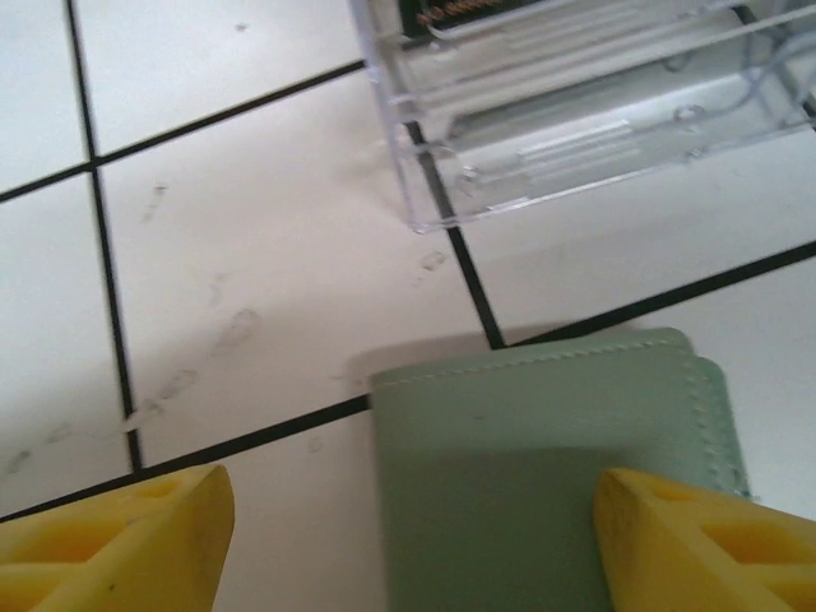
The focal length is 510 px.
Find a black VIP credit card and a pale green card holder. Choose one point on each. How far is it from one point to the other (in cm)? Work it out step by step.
Black VIP credit card: pixel (449, 19), depth ≈ 12.4 cm
Pale green card holder: pixel (497, 443), depth ≈ 10.4 cm
Gap in the image plane ≈ 9.9 cm
Depth gap = 12.4 - 10.4 = 2.0 cm
Total distance = sqrt(gap in the image plane^2 + depth gap^2) = sqrt(9.9^2 + 2.0^2) = 10.1 cm
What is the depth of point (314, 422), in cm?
12.9
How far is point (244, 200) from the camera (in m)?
0.15
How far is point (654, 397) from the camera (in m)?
0.10
